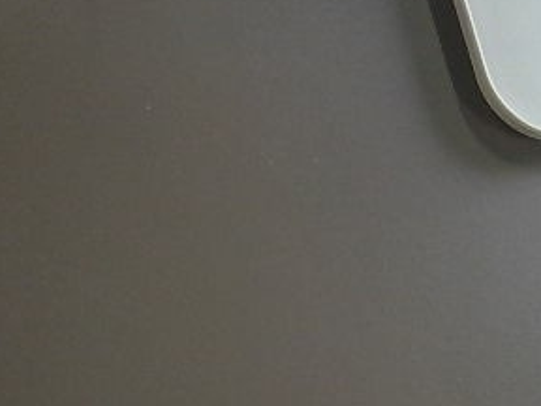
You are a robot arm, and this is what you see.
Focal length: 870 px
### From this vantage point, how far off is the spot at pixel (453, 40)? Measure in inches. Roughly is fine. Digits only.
16

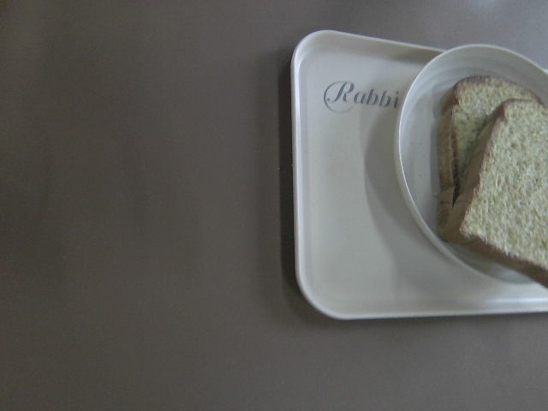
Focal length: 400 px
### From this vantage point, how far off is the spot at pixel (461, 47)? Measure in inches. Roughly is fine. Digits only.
13

